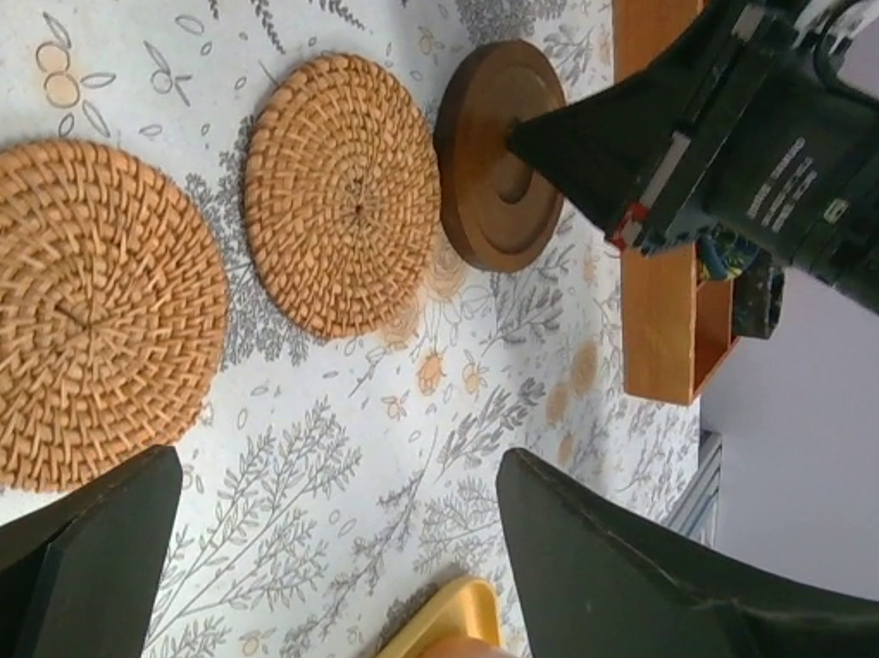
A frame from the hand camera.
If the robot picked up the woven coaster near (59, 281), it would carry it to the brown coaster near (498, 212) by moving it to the right in the frame.
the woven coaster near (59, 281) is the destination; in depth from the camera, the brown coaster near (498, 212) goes closer
